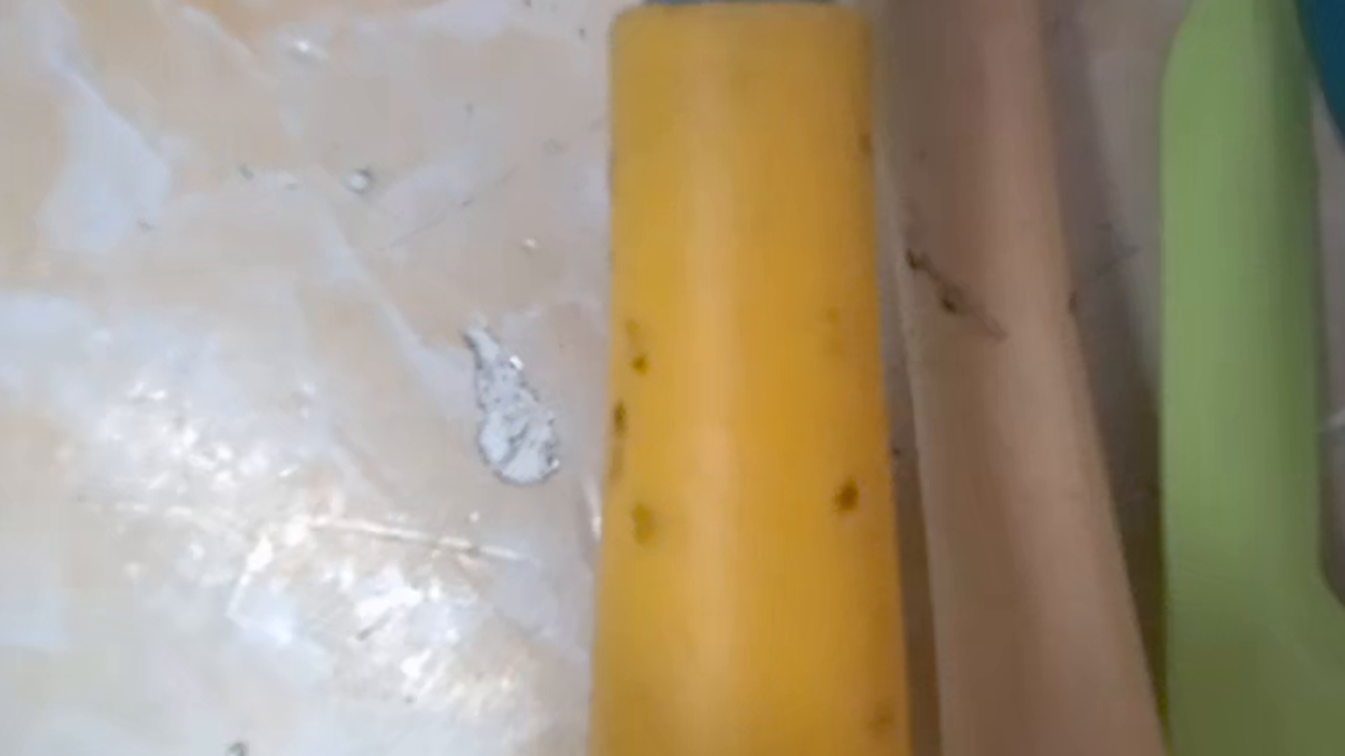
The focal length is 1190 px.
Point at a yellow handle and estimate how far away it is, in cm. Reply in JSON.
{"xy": [747, 700], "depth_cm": 7.3}
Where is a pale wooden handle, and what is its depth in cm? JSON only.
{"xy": [1053, 737], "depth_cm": 10.4}
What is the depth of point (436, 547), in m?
0.13
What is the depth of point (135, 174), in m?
0.13
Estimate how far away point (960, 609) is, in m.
0.11
